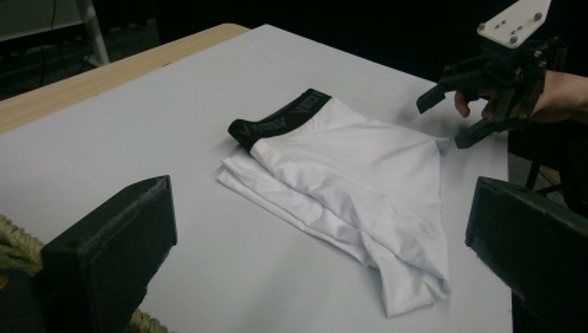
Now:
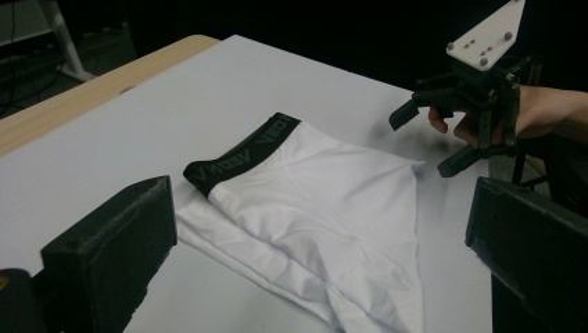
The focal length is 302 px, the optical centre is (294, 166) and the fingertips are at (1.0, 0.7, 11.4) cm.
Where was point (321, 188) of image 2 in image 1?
[351, 153]
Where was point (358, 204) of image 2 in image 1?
[386, 169]
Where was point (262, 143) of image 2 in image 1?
[297, 113]
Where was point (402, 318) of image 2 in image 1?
[430, 258]
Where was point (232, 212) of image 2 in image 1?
[271, 165]
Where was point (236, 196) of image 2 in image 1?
[276, 152]
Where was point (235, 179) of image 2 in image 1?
[274, 138]
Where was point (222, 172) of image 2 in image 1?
[263, 132]
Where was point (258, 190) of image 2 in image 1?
[295, 149]
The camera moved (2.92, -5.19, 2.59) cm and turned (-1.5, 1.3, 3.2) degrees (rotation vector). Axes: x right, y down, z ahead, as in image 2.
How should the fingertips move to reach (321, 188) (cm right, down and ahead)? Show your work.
Same point in image 1: (351, 153)
Lens distortion: small
Corrected for the turn = (351, 153) rotated by (1.5, -1.3, -3.2) degrees = (343, 142)
Parallax in y = 142 - 188 = -46 px
Pixels from centre = 142 - 166 = -24 px
Depth = (focal length * move down - pixels from centre * move ahead) / parallax = (302 * (-5.19) - (-24) * 2.59) / (-46) = (-1567.38 - (-62.16)) / (-46) = -1505.22 / (-46) = 32.7 cm
Right of the camera = (x - centre x) * depth / focal length = (321 - 294) * 32.7 / 302 = 2.9 cm
Down from the camera = (y - centre y) * depth / focal length = (188 - 166) * 32.7 / 302 = 2.4 cm
Offset = (right, down, depth) - fingertips = (2.9, 2.4, 32.7) - (1.0, 0.7, 11.4) = (1.9, 1.7, 21.3) cm
Between the fingers? no
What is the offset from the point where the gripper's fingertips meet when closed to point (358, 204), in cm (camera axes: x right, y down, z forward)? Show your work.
Same point in image 1: (386, 169)
Lens distortion: small
Corrected for the turn = (386, 169) rotated by (1.5, -1.3, -3.2) degrees = (378, 156)
Parallax in y = 156 - 204 = -48 px
Pixels from centre = 156 - 166 = -10 px
Depth = (focal length * move down - pixels from centre * move ahead) / parallax = (302 * (-5.19) - (-10) * 2.59) / (-48) = (-1567.38 - (-25.9)) / (-48) = -1541.48 / (-48) = 32.1 cm
Right of the camera = (x - centre x) * depth / focal length = (358 - 294) * 32.1 / 302 = 6.8 cm
Down from the camera = (y - centre y) * depth / focal length = (204 - 166) * 32.1 / 302 = 4.0 cm
Offset = (right, down, depth) - fingertips = (6.8, 4.0, 32.1) - (1.0, 0.7, 11.4) = (5.8, 3.3, 20.7) cm
Between the fingers? no
